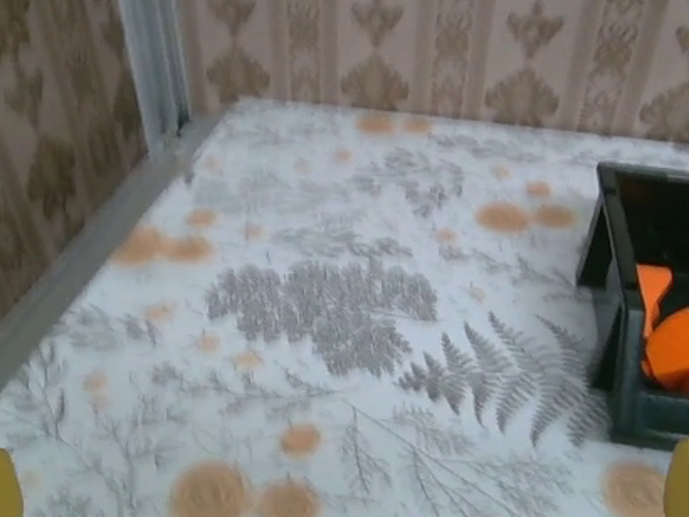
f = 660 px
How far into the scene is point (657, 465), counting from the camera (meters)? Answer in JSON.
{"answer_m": 0.345}

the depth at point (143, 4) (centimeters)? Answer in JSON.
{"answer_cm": 60.1}

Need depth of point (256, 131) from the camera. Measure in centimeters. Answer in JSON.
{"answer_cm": 62.4}

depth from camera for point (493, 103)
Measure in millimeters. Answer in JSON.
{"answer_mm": 627}

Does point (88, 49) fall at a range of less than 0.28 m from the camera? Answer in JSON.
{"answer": false}

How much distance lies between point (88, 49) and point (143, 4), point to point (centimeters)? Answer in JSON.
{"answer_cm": 7.9}

